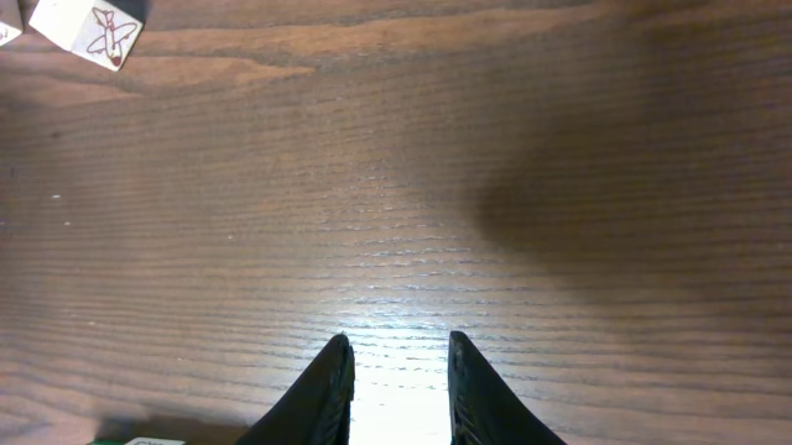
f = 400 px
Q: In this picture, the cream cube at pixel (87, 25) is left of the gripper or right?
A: left
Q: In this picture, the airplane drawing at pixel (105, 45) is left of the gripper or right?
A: left
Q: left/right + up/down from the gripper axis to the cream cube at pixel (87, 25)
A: left 14.8 cm; up 7.7 cm
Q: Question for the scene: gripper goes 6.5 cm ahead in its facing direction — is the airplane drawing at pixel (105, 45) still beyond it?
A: yes
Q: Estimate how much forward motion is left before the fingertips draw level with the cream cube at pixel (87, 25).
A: 14.0 cm
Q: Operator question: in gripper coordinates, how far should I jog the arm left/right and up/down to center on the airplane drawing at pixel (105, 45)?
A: left 14.8 cm; up 6.9 cm
